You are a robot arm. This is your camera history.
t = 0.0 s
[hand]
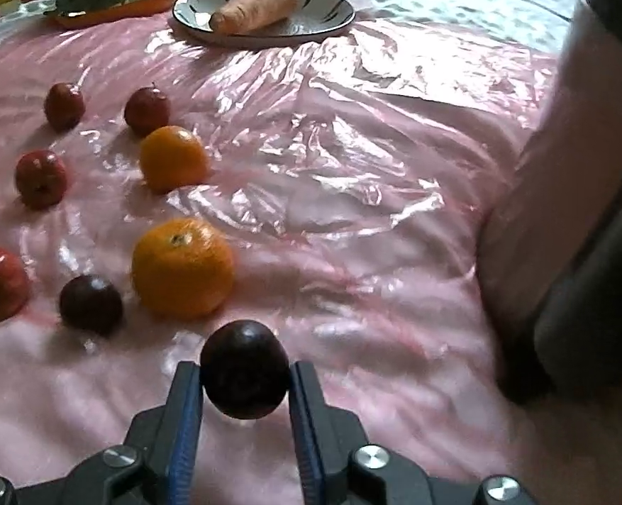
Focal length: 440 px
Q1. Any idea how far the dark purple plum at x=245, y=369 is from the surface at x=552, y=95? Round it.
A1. Approximately 17cm.

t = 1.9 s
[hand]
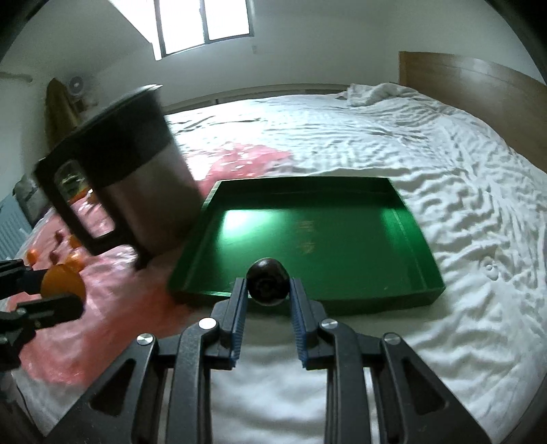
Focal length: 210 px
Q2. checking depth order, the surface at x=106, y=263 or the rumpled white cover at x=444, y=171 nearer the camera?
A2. The surface at x=106, y=263.

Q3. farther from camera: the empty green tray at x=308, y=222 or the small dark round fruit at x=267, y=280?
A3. The empty green tray.

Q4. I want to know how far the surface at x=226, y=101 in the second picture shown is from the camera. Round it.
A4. Approximately 168cm.

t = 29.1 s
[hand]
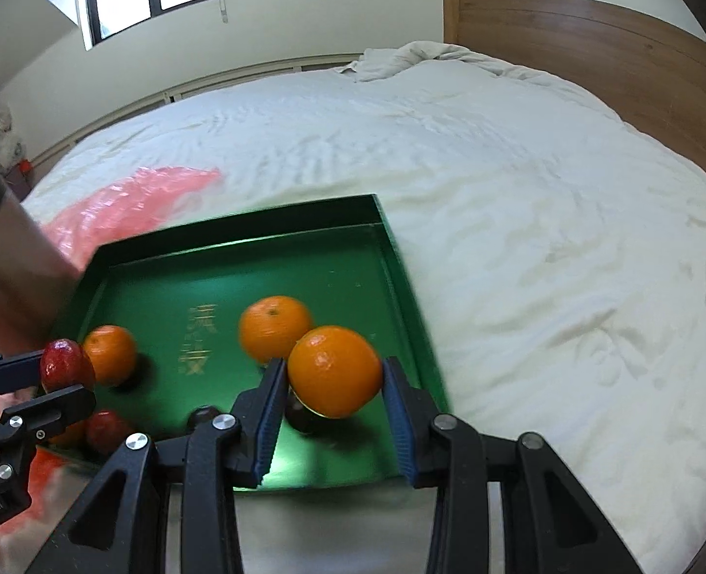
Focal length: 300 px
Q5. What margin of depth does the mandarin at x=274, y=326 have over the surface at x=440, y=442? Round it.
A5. Approximately 9cm.

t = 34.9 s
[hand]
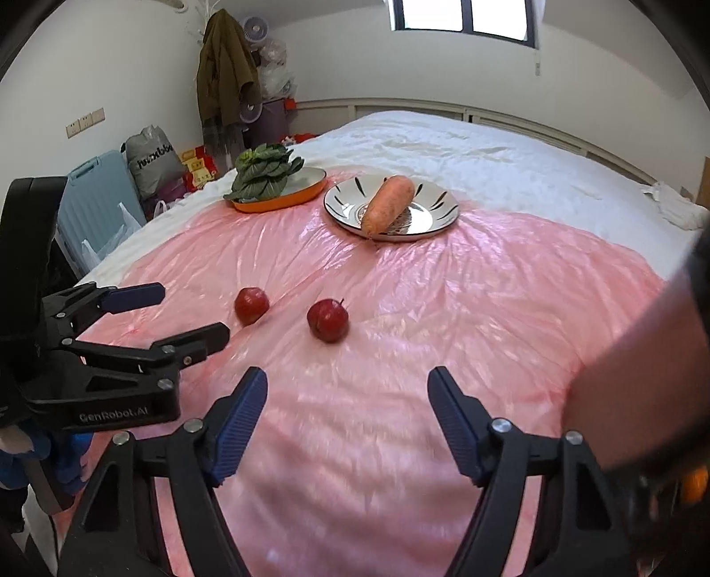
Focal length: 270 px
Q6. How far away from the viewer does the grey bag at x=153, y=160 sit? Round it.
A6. Approximately 101cm.

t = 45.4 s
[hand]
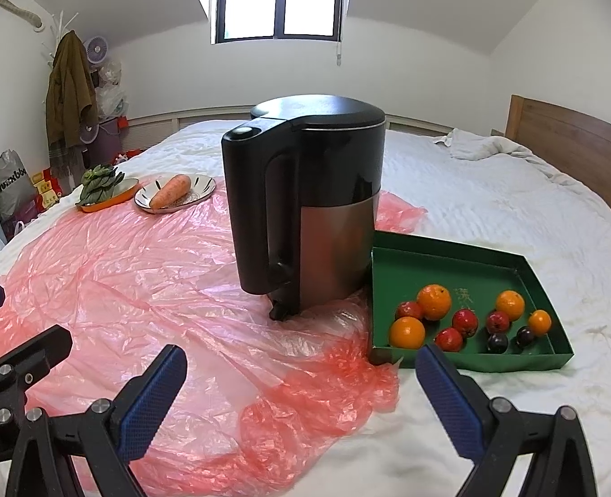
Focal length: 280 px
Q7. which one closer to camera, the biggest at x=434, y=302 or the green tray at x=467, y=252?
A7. The biggest.

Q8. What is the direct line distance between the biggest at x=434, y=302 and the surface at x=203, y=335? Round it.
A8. Approximately 26cm.

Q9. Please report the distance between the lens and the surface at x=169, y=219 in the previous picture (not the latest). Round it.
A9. Approximately 41cm.

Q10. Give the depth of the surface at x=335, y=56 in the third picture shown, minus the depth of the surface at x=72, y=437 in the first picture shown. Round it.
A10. 131cm.

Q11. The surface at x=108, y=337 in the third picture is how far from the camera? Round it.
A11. Approximately 15cm.

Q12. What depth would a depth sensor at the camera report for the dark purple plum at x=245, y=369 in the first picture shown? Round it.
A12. Approximately 11cm.

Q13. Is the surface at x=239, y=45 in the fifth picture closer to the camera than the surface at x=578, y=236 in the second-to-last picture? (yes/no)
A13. No.

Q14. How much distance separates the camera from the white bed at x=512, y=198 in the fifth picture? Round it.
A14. Approximately 69cm.

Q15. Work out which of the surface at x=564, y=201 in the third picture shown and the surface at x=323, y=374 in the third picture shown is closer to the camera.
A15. The surface at x=323, y=374 in the third picture shown.

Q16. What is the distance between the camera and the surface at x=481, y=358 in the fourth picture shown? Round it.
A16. Approximately 19cm.

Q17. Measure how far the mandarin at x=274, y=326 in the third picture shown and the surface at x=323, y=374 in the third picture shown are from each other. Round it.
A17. Approximately 7cm.

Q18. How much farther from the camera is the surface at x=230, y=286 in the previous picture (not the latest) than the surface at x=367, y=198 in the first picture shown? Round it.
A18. 4cm.

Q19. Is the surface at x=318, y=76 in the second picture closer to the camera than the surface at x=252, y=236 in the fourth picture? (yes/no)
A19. No.

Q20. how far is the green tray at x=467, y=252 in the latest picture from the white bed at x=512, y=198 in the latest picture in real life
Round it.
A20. Approximately 51cm.

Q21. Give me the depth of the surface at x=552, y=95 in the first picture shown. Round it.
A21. Approximately 17cm.

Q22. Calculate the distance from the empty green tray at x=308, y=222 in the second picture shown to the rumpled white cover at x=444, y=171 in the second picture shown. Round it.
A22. Approximately 37cm.

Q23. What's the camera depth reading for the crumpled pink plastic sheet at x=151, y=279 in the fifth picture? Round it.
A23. Approximately 33cm.

